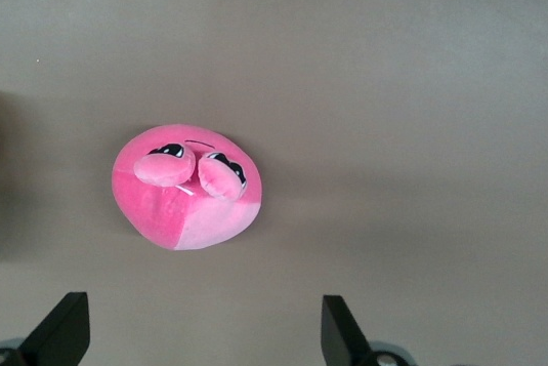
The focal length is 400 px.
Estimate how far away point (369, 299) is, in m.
0.62
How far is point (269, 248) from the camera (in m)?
0.60
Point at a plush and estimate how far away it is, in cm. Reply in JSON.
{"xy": [186, 187], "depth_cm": 42.3}
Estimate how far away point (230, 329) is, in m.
0.63
